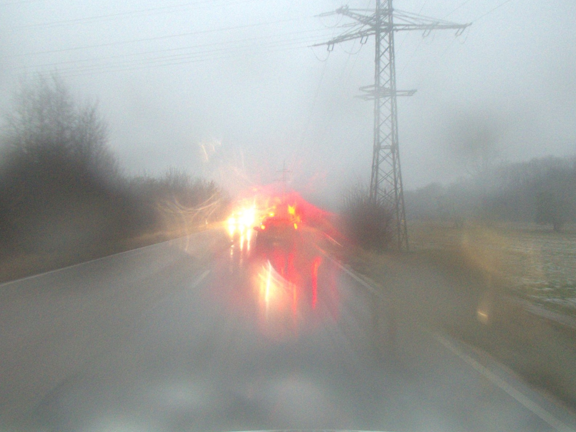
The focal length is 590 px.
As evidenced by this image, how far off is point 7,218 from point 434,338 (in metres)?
19.7

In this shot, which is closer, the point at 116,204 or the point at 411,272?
the point at 411,272

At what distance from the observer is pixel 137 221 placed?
4565 centimetres

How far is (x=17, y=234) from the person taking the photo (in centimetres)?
2285

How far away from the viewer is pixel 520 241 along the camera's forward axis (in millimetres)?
8393

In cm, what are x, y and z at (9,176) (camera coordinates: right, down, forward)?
(-1073, -145, 2250)

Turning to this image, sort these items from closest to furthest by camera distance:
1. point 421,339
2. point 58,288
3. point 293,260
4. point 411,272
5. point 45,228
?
1. point 421,339
2. point 58,288
3. point 411,272
4. point 293,260
5. point 45,228

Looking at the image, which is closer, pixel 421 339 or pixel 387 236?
pixel 421 339

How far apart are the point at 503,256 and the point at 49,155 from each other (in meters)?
22.6

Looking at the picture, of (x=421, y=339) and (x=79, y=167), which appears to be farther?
(x=79, y=167)

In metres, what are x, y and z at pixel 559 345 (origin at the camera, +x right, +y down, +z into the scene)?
(3.62, 1.65, 7.86)

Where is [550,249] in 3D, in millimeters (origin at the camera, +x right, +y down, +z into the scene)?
(3263, 398, 7302)

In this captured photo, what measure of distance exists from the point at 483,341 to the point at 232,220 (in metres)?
67.5

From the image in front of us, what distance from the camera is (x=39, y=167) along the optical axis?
25841mm

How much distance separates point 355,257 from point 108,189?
20.2 meters

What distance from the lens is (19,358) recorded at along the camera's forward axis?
6057mm

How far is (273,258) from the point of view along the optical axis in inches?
771

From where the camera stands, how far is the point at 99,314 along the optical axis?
903cm

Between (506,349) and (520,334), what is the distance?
52.7 inches

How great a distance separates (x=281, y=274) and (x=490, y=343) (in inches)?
499

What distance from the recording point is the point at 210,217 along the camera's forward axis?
192 ft

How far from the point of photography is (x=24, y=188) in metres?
23.9

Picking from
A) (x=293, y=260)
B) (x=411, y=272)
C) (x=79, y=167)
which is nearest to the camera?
(x=411, y=272)
